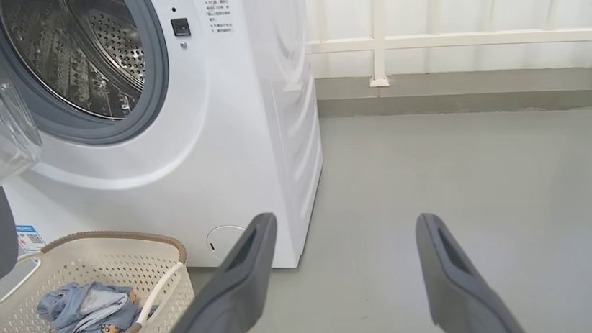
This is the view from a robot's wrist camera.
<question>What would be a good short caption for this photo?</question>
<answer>Laundry basket beside a white washing machine</answer>
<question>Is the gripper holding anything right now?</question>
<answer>No, it's empty.</answer>
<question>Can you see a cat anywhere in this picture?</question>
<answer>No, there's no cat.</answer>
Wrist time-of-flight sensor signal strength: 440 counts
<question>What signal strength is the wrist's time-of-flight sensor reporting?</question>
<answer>440 counts</answer>
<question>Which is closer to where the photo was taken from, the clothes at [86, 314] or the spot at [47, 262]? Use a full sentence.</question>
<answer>Of the spot at [47, 262] and the clothes at [86, 314], the one nearer the lens is the clothes at [86, 314].</answer>
